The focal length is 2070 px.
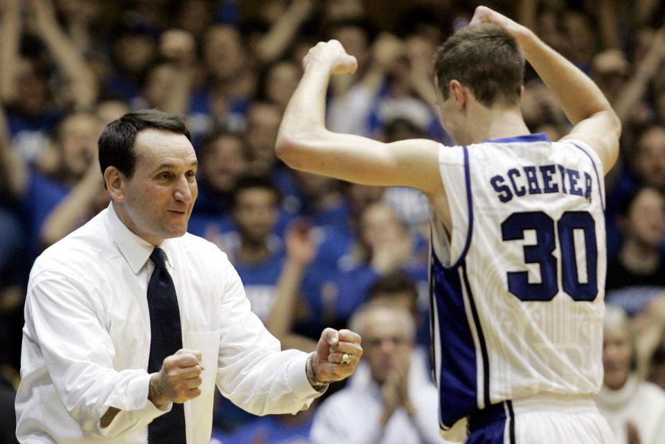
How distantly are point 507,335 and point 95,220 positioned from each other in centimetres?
180

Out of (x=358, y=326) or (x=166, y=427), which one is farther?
(x=358, y=326)

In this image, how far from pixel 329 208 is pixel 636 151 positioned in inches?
107

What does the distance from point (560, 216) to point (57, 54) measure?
432 inches

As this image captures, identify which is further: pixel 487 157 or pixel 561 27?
pixel 561 27

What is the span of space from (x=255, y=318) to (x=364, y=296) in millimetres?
6704

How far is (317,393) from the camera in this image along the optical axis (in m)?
7.56

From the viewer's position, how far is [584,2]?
21406mm

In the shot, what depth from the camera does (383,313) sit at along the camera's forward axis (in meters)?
13.4

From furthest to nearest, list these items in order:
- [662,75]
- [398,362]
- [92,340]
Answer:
[662,75], [398,362], [92,340]

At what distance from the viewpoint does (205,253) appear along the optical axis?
8328 mm

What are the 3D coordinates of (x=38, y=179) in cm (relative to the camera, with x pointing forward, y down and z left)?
(1580, -33, 225)

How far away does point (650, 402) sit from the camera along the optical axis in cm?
1341

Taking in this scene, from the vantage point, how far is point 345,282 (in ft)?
50.6

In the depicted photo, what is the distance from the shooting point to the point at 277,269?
15.4 meters

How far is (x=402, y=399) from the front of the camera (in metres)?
13.4

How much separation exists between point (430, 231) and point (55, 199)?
8.40m

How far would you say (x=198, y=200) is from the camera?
54.5 feet

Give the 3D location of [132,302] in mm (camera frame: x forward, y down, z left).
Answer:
(7574, 296, 732)

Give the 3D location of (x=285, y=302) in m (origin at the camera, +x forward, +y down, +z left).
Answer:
(14.84, 0.57, 0.34)

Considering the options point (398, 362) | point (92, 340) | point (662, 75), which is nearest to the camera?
point (92, 340)

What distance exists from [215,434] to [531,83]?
20.6 feet

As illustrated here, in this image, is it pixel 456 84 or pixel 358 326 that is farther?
pixel 358 326
